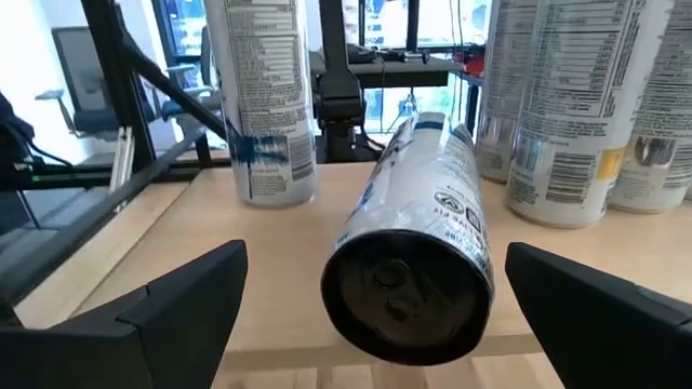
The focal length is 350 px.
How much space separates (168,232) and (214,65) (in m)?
0.10

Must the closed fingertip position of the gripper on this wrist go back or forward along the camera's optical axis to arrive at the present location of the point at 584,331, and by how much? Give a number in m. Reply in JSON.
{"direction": "back", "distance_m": 0.033}

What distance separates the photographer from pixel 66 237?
485mm

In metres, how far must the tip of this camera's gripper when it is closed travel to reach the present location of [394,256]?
0.003

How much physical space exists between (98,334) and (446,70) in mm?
1097

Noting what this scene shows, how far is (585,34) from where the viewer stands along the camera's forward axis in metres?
0.16

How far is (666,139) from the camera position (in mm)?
193

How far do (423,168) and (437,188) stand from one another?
1.8 cm

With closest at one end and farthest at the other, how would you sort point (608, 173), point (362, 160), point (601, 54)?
point (601, 54) → point (608, 173) → point (362, 160)

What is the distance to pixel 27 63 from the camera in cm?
252.2

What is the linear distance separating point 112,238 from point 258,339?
45.4cm

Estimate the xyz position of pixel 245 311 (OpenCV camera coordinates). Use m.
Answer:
(-0.047, 0.051, 0.153)

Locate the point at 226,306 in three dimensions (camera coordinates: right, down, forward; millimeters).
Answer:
(-33, 29, 90)

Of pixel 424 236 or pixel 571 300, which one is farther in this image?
pixel 424 236

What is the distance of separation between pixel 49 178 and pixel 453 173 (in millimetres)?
803

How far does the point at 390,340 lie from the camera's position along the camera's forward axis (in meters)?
0.13

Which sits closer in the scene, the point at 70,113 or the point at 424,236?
the point at 424,236

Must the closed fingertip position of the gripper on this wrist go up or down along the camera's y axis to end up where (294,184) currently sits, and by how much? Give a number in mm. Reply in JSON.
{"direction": "up", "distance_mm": 25}

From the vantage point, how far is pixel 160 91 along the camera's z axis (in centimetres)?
59.1

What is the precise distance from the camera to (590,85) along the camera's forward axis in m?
0.17

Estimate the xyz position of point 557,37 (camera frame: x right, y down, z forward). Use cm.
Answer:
(10.0, -7.7, 17.0)

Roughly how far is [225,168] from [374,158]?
40.3cm

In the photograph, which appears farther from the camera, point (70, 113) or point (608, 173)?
point (70, 113)

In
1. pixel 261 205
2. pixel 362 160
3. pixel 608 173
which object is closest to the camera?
pixel 608 173

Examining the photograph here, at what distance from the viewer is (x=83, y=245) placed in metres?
0.47

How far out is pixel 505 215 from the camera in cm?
22.0

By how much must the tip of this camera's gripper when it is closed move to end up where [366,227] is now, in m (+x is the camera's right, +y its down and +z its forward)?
(-0.007, -0.008, 0.001)
